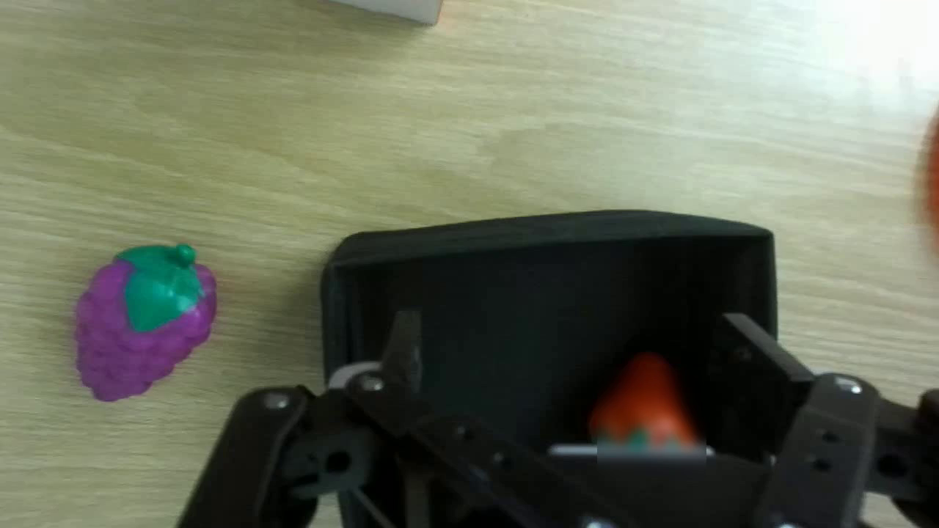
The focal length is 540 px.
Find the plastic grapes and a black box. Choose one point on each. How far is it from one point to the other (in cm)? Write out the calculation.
Plastic grapes: pixel (139, 329), depth: about 20.3 cm
Black box: pixel (558, 229), depth: about 21.4 cm
Offset in the image plane: about 16.5 cm
Depth offset = 21.4 - 20.3 = 1.1 cm
Total distance = sqrt(offset in the image plane^2 + depth offset^2) = sqrt(16.5^2 + 1.1^2) = 16.5 cm
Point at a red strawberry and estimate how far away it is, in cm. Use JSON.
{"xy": [645, 402], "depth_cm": 24.2}
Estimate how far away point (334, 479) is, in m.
0.114
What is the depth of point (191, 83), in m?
0.224
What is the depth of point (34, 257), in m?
0.229
